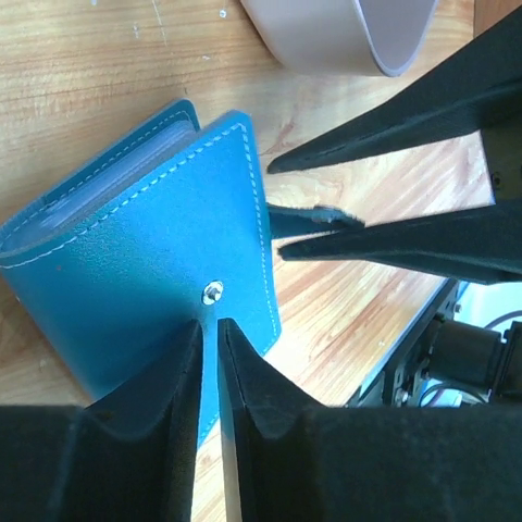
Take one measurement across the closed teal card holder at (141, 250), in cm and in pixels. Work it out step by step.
Actual span ≈ 7.4 cm
Opposite edges: (64, 360), (268, 214)
Span in pixels = √((268 − 64)² + (360 − 214)²) = 251 px
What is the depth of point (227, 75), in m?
0.164
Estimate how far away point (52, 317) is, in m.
0.111
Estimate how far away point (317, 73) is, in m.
0.174
